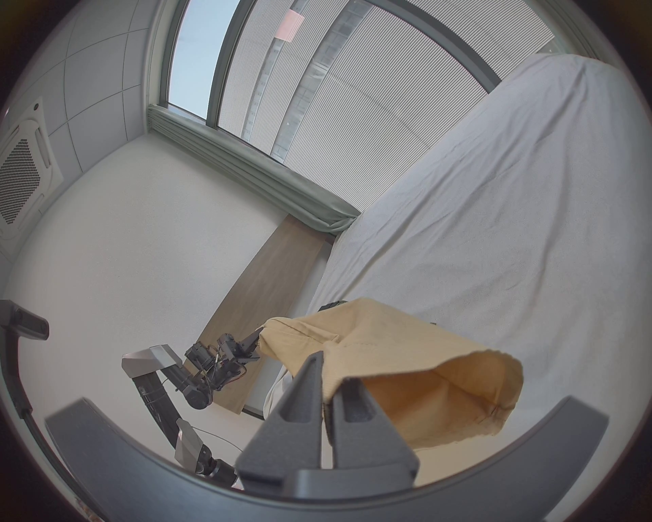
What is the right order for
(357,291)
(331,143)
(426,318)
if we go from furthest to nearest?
(331,143)
(357,291)
(426,318)

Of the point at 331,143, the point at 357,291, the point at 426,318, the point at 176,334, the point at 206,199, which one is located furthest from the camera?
the point at 206,199

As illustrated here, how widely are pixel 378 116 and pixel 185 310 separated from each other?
5.559 ft

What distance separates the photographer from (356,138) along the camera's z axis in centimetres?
104.9

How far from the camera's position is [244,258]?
1.186m

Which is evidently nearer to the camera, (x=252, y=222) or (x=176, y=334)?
(x=176, y=334)

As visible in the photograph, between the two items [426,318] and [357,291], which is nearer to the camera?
[426,318]

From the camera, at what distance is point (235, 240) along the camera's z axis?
120.8cm

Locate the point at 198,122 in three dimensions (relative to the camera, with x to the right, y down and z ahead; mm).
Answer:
(-1137, -1232, 1085)

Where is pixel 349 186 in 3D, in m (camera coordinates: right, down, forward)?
(0.189, -0.593, 1.322)

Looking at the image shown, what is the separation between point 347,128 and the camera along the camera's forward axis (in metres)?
1.021

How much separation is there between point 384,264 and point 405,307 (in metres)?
0.233

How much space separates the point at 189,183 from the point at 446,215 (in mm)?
1821

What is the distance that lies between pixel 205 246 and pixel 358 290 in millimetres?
1075

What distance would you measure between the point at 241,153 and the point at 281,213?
60.4 cm

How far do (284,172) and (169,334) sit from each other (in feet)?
4.442

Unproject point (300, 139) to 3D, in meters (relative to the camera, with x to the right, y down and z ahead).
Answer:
(-0.188, -0.916, 1.157)

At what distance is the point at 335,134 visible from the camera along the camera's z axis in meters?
1.072

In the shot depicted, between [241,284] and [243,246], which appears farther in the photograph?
[243,246]

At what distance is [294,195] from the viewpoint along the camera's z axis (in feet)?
4.418

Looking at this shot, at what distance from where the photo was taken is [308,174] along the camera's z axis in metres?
1.357

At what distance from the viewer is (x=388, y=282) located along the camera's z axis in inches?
21.14

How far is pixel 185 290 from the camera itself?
2.972ft
